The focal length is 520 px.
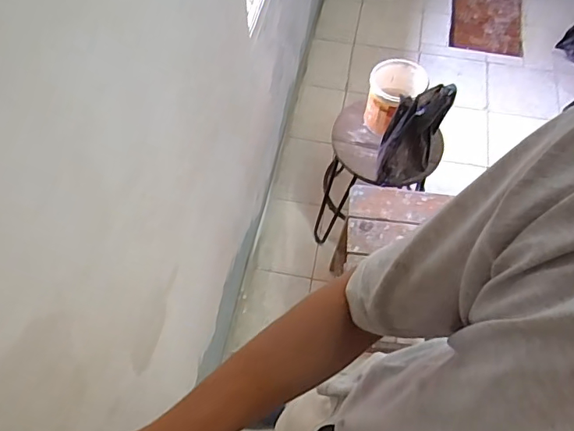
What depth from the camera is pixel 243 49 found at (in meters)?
1.361

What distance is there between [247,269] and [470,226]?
1.508 m

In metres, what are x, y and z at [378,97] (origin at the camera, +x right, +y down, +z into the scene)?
(0.254, -0.326, 1.437)

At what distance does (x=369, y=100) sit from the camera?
1473 mm

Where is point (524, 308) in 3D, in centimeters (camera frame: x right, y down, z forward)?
(12.5, 4.9, 27.3)

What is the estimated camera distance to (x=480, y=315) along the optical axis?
32.7cm

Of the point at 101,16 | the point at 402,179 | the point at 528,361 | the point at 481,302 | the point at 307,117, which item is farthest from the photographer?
the point at 307,117

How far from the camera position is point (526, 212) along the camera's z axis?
284mm

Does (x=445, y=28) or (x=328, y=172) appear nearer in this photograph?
(x=328, y=172)

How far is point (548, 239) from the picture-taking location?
26.6 cm

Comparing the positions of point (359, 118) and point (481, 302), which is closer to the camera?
point (481, 302)

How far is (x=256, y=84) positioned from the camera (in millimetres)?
1488

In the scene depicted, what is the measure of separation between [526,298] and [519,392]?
48 mm

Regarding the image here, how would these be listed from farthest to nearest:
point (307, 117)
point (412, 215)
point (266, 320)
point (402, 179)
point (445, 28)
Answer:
point (445, 28) > point (307, 117) > point (266, 320) > point (402, 179) > point (412, 215)

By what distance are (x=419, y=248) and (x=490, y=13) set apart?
8.664ft

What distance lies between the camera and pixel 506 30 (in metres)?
2.554

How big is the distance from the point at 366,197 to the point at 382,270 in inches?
35.87

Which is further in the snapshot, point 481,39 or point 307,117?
point 481,39

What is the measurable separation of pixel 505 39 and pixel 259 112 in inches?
63.09

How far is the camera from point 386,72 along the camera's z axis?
4.785 feet

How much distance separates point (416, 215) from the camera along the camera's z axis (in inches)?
50.40

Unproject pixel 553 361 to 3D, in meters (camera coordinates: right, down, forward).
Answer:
(0.127, 0.070, 0.247)

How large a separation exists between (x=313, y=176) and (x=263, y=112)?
0.528 m
